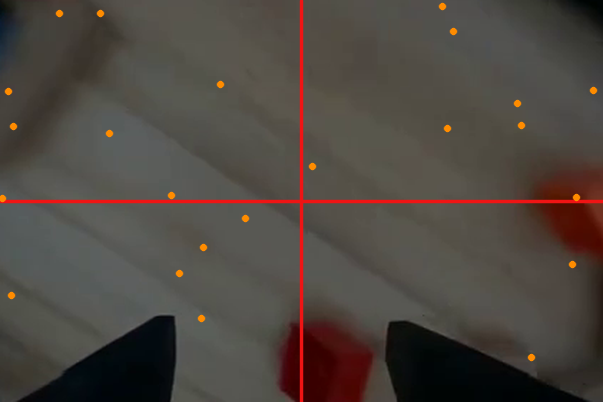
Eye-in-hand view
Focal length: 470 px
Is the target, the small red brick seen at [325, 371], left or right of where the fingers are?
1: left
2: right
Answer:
2: right
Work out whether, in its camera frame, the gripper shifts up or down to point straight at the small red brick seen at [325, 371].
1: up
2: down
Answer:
2: down
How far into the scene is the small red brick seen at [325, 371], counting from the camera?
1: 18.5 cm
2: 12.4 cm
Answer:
1: 18.5 cm
